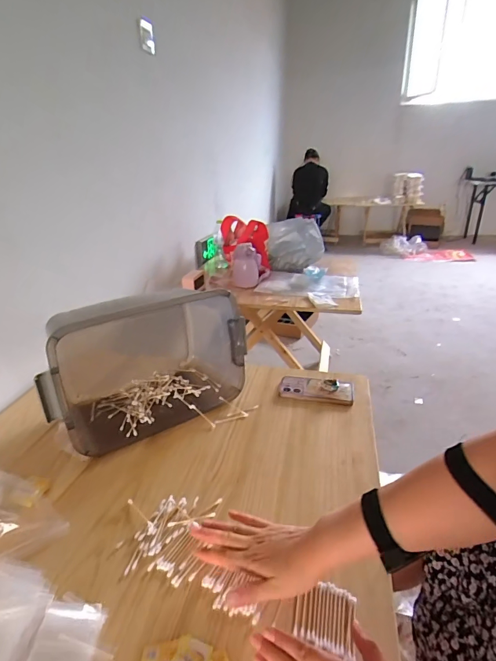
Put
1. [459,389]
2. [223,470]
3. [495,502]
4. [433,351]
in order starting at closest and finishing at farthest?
[495,502]
[223,470]
[459,389]
[433,351]

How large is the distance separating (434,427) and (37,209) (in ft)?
7.360

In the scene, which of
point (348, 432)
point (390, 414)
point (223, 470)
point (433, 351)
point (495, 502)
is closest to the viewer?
point (495, 502)

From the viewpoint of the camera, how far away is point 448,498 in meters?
0.363

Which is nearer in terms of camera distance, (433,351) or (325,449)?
(325,449)

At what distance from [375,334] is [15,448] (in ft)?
7.068

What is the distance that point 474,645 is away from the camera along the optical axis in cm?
49.2

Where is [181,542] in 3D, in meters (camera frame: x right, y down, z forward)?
(-0.094, 0.299, 0.542)

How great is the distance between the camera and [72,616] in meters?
0.446

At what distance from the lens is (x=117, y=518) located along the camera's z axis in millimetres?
581

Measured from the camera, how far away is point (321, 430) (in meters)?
0.757

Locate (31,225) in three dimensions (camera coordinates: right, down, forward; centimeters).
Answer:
(-120.5, -58.4, 213.6)

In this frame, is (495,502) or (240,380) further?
(240,380)

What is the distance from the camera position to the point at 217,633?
17.36 inches

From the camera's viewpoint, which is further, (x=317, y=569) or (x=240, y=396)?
(x=240, y=396)

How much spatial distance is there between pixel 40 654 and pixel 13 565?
0.119m

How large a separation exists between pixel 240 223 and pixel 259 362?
0.710 meters

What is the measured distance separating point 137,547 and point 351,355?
73.14 inches

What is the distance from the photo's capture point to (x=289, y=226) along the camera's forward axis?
6.204 feet

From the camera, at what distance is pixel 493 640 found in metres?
0.464

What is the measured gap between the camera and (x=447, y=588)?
53.5 centimetres

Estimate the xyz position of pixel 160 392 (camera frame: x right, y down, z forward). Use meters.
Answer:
(-0.193, 0.137, 0.852)

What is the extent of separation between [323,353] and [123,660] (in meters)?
1.835
